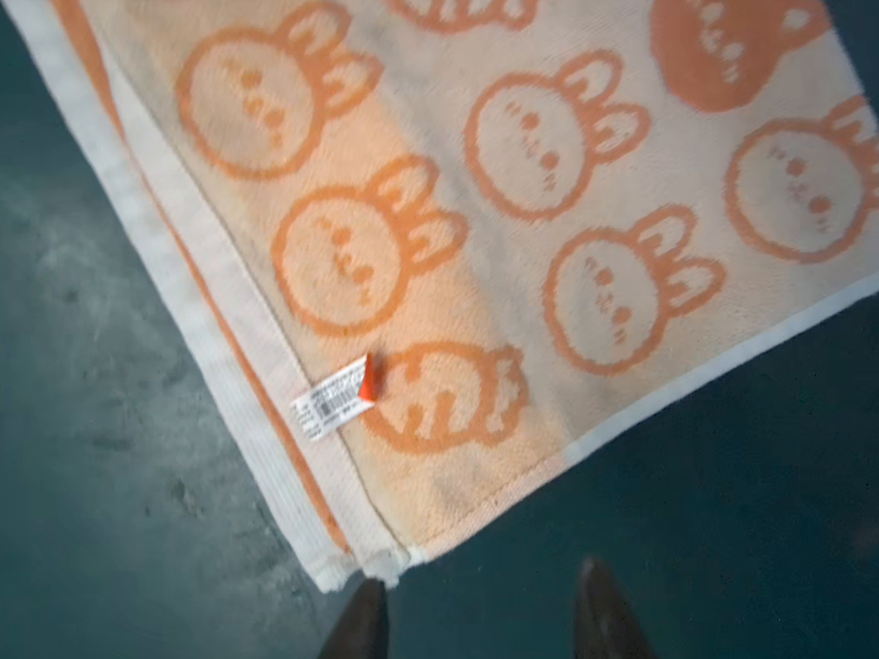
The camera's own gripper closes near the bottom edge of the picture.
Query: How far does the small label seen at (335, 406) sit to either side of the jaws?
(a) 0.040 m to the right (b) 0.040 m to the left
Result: b
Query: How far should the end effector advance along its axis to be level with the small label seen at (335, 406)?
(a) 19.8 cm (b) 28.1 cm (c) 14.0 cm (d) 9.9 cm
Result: d
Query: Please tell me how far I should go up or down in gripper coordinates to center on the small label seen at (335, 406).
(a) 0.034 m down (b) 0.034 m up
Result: a
